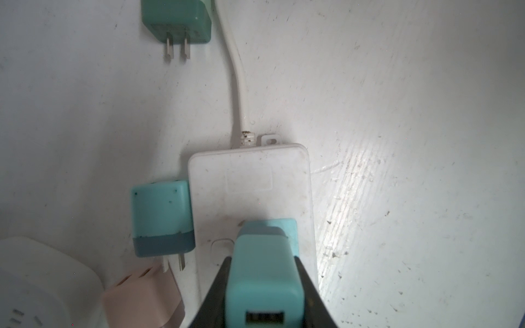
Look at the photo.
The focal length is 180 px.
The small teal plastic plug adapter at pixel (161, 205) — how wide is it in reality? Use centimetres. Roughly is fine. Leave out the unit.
4
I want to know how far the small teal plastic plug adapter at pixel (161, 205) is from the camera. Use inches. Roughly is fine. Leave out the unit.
5
